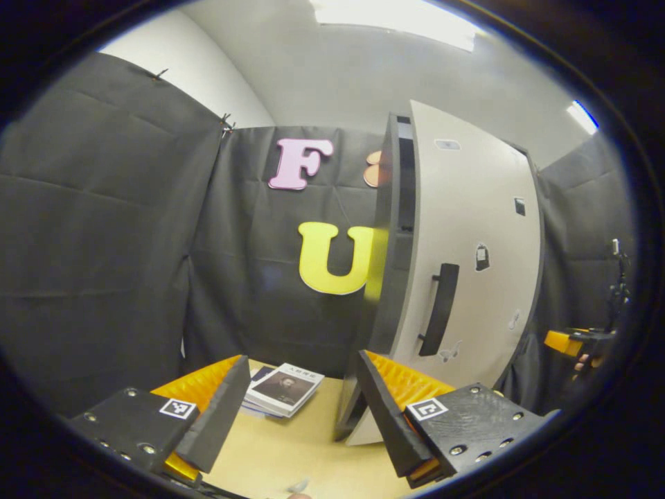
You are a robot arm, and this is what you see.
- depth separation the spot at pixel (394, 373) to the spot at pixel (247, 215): 0.84 meters
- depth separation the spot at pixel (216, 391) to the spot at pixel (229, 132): 0.97 meters
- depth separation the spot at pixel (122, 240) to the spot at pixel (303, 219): 0.42 meters
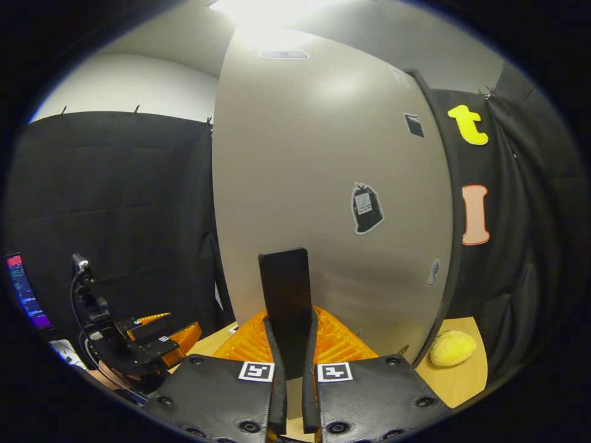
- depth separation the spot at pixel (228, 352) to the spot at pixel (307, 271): 0.05 meters
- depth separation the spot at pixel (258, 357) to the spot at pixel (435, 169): 0.04 meters
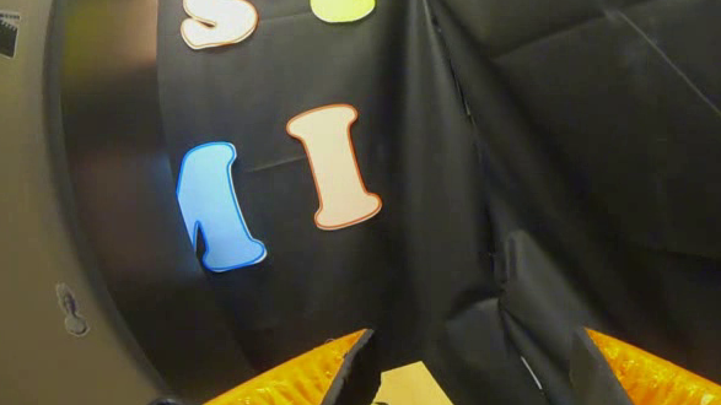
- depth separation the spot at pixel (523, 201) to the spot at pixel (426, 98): 0.13 meters
